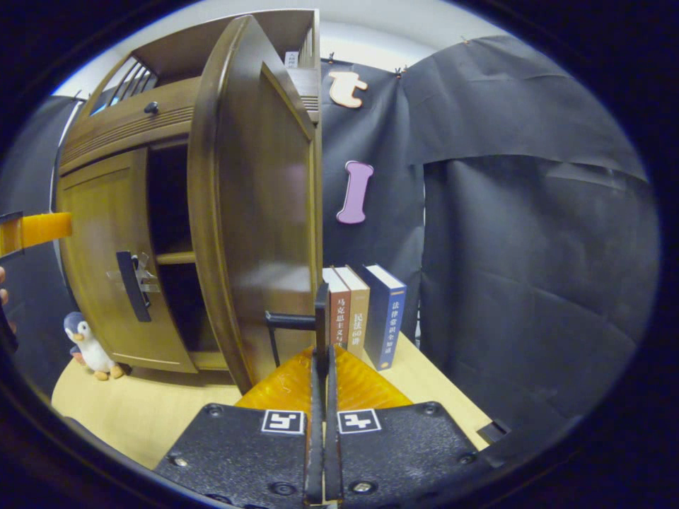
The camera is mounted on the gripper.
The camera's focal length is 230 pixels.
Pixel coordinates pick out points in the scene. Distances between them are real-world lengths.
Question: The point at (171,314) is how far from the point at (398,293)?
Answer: roughly 44.3 cm

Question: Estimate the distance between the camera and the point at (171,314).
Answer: roughly 31.6 cm

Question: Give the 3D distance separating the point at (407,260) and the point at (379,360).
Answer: roughly 71.5 cm

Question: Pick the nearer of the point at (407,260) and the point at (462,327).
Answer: the point at (462,327)

